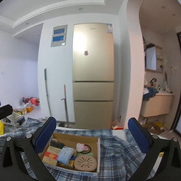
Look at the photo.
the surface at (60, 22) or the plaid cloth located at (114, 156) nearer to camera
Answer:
plaid cloth located at (114, 156)
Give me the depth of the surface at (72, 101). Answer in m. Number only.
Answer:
1.64
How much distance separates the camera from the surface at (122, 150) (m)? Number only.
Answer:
0.27
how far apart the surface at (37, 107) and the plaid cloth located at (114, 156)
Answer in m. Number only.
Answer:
2.96
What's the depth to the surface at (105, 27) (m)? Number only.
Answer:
0.91
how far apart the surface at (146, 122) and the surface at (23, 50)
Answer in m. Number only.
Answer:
4.40
